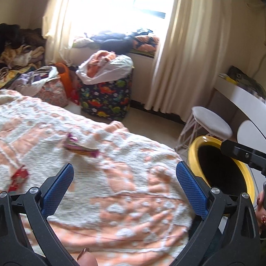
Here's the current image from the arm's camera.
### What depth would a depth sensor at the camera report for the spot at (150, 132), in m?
1.230 m

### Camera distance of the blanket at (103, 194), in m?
0.183 m

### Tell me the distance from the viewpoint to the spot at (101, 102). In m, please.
1.065 m

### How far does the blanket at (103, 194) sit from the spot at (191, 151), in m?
0.222 m

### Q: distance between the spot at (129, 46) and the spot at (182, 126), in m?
1.097 m

